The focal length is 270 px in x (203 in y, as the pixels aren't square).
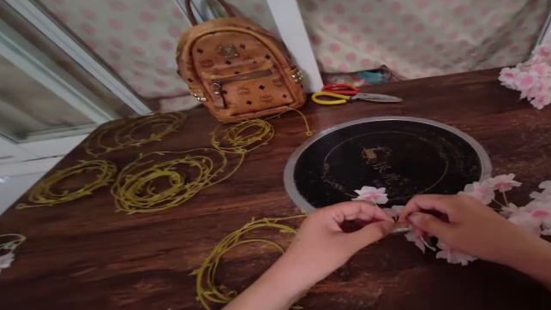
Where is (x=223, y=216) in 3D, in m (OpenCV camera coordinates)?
(-0.066, 0.114, 0.405)

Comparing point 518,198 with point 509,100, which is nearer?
point 518,198

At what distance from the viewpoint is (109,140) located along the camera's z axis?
27.96 inches

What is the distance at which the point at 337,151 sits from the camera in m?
0.449

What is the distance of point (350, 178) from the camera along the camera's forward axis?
0.389m

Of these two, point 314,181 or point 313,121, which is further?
point 313,121

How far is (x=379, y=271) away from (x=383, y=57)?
70.3 centimetres

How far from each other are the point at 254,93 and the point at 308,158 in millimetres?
207

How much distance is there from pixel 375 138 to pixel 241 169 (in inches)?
9.30

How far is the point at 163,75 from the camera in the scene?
31.48 inches

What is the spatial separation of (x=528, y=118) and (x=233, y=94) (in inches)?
21.24

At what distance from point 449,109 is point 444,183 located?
0.802 feet

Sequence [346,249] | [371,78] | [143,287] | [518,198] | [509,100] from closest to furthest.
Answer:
[346,249], [518,198], [143,287], [509,100], [371,78]

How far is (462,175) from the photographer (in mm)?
317

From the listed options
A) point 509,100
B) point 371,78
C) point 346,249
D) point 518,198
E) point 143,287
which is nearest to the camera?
point 346,249

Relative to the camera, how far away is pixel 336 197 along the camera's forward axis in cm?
36.9

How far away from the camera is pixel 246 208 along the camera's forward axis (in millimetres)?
405

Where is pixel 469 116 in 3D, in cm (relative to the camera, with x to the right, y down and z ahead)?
(34.5, -10.1, 42.0)

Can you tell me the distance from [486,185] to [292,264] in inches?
9.96

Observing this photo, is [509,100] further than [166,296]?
Yes

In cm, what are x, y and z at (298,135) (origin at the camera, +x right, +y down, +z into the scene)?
(4.5, -4.8, 52.7)

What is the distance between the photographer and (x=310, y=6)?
644 mm

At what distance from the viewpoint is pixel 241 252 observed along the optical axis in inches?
13.49
